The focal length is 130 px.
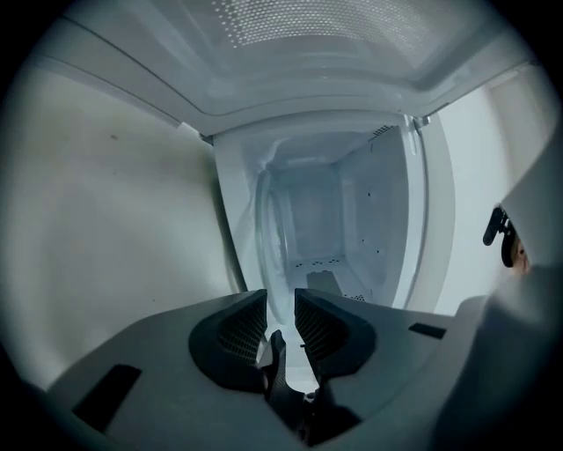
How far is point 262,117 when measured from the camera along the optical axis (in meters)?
0.101

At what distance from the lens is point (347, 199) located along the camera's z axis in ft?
1.090

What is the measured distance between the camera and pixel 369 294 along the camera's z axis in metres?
0.233

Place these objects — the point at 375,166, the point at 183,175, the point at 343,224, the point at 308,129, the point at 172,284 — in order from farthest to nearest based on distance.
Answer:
the point at 343,224 > the point at 375,166 > the point at 308,129 > the point at 183,175 > the point at 172,284

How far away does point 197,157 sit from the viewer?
119 millimetres

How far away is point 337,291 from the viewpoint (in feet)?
0.913

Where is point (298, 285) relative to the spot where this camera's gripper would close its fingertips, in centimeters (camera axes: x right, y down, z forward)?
(3.2, 9.9, 20.6)

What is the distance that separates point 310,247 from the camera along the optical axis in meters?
0.419

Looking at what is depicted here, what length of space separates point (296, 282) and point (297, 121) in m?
0.335

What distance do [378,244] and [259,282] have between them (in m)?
0.210

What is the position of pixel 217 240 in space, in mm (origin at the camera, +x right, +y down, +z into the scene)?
(-79, 18, 151)

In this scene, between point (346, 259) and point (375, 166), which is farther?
point (346, 259)

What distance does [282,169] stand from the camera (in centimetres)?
34.5

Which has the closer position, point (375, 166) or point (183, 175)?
point (183, 175)

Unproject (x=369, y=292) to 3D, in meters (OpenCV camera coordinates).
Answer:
(0.185, 0.145, 0.238)

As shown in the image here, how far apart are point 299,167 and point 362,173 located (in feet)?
0.566

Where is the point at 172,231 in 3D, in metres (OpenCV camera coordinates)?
(-0.088, 0.005, 0.088)

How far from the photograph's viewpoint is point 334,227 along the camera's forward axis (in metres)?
0.393

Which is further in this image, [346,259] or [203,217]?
[346,259]

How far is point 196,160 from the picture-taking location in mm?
118

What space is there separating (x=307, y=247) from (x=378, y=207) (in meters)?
0.260

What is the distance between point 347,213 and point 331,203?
2.31 inches

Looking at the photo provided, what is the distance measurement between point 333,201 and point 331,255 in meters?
0.175

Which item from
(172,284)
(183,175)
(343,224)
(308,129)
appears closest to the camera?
(172,284)

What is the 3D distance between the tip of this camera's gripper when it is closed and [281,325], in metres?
0.143

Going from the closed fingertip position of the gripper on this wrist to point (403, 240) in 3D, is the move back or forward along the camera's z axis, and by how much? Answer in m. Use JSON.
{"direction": "forward", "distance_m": 0.023}

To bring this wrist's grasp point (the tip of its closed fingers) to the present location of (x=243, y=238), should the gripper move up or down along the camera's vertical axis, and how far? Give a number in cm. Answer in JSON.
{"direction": "up", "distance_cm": 3.9}
